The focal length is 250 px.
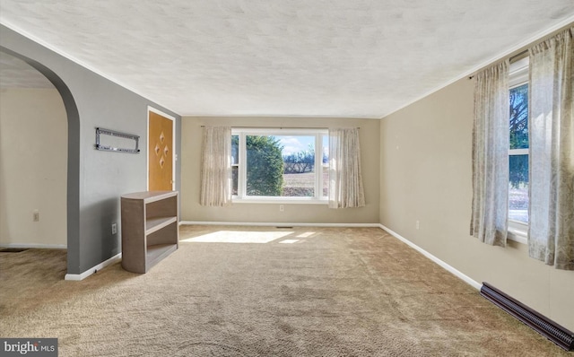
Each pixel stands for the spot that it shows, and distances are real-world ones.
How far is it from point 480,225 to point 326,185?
315 centimetres

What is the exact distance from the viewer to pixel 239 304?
2.24m

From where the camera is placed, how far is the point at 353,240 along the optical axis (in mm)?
4273

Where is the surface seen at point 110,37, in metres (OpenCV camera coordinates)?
(-1.47, -1.18, 2.10)

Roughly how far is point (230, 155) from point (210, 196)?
3.14 feet

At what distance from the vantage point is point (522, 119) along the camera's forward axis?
7.32 ft

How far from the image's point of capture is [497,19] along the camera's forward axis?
5.80ft

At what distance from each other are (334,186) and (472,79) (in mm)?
2998

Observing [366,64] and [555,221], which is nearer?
[555,221]

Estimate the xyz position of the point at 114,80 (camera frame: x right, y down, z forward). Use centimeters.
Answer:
(-216, -123, 315)

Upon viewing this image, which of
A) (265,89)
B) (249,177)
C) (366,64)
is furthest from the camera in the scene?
(249,177)

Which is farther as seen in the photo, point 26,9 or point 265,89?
point 265,89

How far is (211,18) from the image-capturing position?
5.93 ft

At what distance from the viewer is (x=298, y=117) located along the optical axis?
17.2ft

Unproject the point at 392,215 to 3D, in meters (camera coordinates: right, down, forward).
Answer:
(2.00, 0.71, 4.76)

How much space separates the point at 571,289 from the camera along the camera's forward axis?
1.78 metres

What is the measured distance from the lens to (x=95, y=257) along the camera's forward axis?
288cm

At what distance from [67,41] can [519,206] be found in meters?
4.27

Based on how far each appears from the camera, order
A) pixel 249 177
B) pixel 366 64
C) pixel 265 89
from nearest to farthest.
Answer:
pixel 366 64 → pixel 265 89 → pixel 249 177

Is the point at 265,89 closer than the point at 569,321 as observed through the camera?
No

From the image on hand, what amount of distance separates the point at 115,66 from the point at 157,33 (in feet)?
3.61

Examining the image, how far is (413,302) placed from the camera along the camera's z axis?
2295 mm

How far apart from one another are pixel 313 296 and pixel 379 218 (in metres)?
3.42
